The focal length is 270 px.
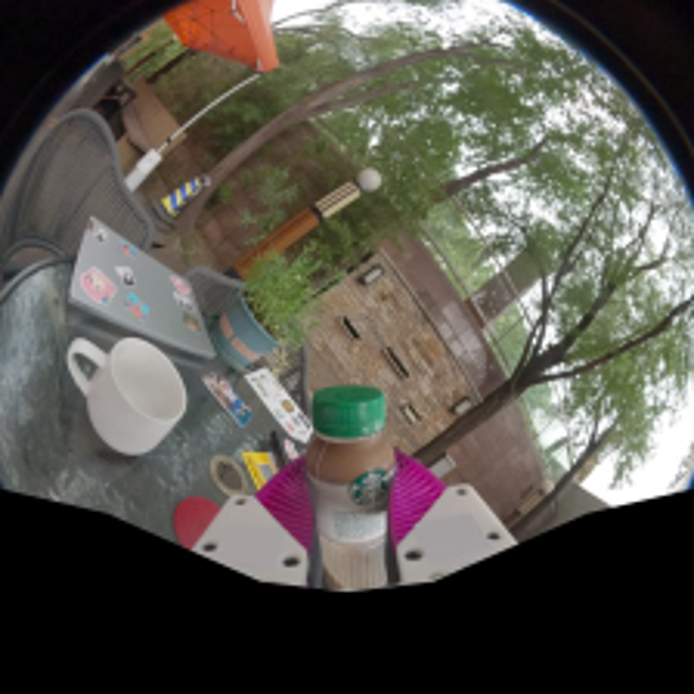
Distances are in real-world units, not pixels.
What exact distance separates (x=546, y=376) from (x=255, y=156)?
4980mm

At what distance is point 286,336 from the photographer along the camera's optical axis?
534 millimetres

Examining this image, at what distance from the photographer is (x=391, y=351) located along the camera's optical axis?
134.74 inches

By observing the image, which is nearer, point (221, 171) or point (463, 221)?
point (221, 171)

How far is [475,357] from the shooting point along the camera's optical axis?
3645 mm

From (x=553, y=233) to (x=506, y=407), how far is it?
301.5 cm

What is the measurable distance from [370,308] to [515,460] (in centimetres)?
410.2

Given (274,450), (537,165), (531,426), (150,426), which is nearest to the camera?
(150,426)

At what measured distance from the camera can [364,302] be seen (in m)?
3.28

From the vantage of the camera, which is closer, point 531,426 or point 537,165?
point 537,165

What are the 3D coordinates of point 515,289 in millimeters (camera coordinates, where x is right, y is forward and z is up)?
(2564, 3485, 851)

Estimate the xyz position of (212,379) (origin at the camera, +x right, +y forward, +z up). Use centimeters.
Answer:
(-23.4, 42.8, -5.9)

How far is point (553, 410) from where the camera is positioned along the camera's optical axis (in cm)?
395.4

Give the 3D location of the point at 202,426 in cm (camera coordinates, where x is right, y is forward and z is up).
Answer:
(-20.1, 32.8, -11.2)

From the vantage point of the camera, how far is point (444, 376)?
3543mm

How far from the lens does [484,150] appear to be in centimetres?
269.4

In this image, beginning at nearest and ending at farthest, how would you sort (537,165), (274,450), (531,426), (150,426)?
(150,426)
(274,450)
(537,165)
(531,426)

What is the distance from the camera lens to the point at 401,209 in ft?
8.20

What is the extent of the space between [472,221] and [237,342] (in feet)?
12.24

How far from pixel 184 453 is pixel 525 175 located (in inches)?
189.47

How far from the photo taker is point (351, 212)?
2.51m

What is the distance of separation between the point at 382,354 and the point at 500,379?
201.6 cm

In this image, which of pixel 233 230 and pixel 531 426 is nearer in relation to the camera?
pixel 233 230
